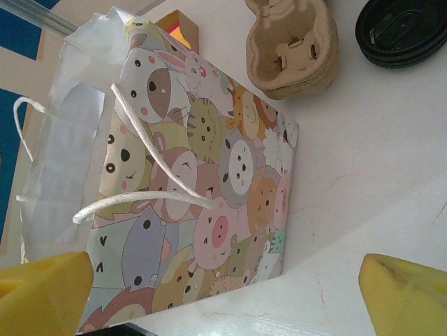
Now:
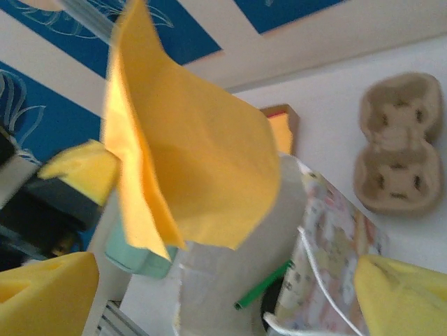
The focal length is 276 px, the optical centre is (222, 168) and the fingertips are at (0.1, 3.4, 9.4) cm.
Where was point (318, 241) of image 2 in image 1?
[156, 107]
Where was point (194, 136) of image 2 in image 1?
out of view
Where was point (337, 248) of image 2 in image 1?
[204, 122]
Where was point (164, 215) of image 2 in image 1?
out of view
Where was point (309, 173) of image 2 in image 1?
[135, 23]
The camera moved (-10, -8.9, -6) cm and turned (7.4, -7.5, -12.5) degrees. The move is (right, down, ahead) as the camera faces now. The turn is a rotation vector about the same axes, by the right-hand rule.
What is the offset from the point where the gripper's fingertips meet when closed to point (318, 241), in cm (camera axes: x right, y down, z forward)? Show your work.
Match in image 1: (156, 107)
Lens distortion: small
Corrected for the turn = (156, 107) rotated by (-7.4, 7.5, 12.5) degrees = (204, 136)
Shift in x = 204 − 318 = -114 px
Pixels from centre = 204 − 222 = -18 px
Depth = (focal length × move right − pixels from centre × move ahead) ÷ shift = (276 × (-10) − (-18) × (-6)) ÷ (-114) = (-2760 − 108) ÷ (-114) = -2868 ÷ (-114) = 25.2 cm
Right of the camera = (x − centre x) × depth ÷ focal length = (318 − 222) × 25.2 ÷ 276 = 8.8 cm
Down from the camera = (y − centre y) × depth ÷ focal length = (241 − 168) × 25.2 ÷ 276 = 6.7 cm
Offset = (right, down, depth) − fingertips = (8.8, 6.7, 25.2) − (0.1, 3.4, 9.4) = (8.7, 3.3, 15.8) cm
Between the fingers? no
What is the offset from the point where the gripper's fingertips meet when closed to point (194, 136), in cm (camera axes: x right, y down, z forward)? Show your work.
Match in image 1: out of view, so can't triangulate
Depth ≈ 21.2 cm
Right of the camera = (x − centre x) × depth ÷ focal length = (194 − 222) × 21.2 ÷ 276 = -2.2 cm
Down from the camera = (y − centre y) × depth ÷ focal length = (136 − 168) × 21.2 ÷ 276 = -2.5 cm
Offset = (right, down, depth) − fingertips = (-2.2, -2.5, 21.2) − (0.1, 3.4, 9.4) = (-2.3, -5.9, 11.8) cm
Between the fingers? no
